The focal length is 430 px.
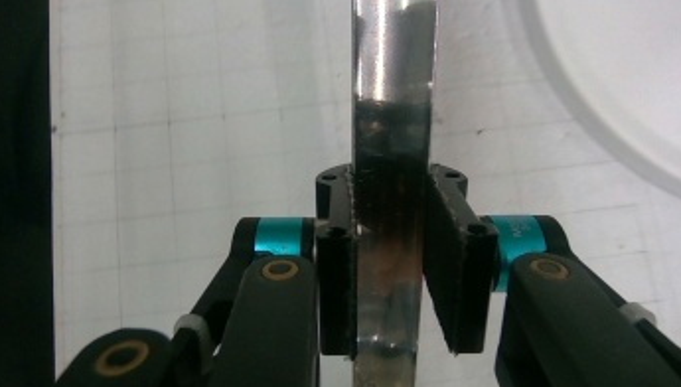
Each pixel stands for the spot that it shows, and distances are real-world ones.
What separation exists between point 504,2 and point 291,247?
0.165 meters

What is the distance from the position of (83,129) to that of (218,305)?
5.89 inches

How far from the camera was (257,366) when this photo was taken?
4.9 cm

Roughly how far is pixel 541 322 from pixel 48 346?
195 mm

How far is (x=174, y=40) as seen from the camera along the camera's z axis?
0.612ft

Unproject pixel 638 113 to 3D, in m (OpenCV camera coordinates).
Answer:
(0.120, -0.032, 0.170)

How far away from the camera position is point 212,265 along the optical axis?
0.566ft

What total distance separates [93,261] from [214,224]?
0.166ft

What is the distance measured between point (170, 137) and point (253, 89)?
0.132 ft

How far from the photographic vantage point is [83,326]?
0.170 m

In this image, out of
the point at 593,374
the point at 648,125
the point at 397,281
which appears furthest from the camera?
the point at 648,125

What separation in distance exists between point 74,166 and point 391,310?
0.153 meters

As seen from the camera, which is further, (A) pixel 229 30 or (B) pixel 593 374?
(A) pixel 229 30

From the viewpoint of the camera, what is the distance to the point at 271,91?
0.183m

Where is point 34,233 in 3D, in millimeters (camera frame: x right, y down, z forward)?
(-130, 17, 183)

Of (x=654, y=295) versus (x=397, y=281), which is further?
(x=654, y=295)

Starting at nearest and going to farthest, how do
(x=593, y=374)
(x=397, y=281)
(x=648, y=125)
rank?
1. (x=593, y=374)
2. (x=397, y=281)
3. (x=648, y=125)

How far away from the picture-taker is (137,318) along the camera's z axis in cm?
17.0

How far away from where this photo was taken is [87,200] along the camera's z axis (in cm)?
17.7

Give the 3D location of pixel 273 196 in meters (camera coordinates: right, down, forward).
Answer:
(-0.027, 0.001, 0.176)

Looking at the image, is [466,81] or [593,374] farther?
[466,81]

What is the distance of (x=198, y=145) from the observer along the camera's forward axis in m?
0.180

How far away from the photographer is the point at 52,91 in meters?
0.184
